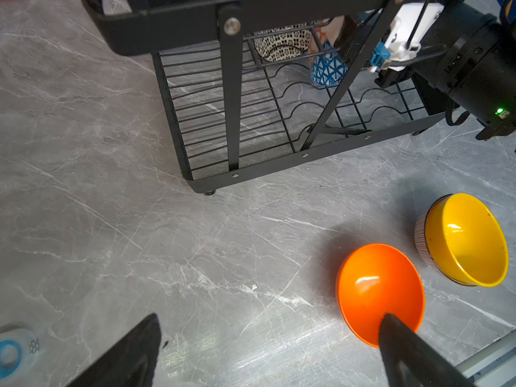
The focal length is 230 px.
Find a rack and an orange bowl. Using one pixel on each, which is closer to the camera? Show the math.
Rack: pixel (253, 121), depth ≈ 36.0 cm
Orange bowl: pixel (379, 285), depth ≈ 31.1 cm
Comparison: 31.1 < 36.0
Closer to the camera: orange bowl
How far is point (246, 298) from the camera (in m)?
0.302
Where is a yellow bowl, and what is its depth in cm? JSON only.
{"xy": [464, 234], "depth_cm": 32.7}
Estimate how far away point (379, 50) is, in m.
0.184
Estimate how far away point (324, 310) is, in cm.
31.3
